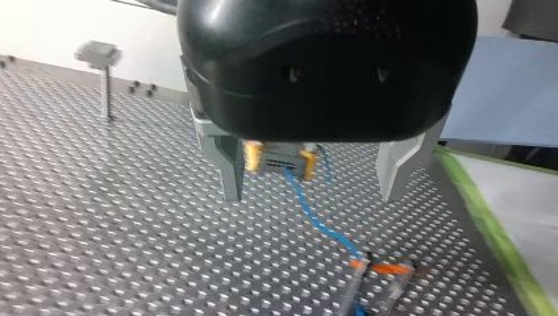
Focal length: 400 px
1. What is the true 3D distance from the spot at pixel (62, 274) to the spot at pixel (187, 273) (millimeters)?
108 mm
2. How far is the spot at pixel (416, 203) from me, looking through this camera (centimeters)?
58.9 cm
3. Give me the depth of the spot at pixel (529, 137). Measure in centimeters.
81.1 cm
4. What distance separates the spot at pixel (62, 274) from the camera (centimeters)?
35.4 cm
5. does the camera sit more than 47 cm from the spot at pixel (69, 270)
Nope
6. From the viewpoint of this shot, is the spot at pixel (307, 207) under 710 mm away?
Yep
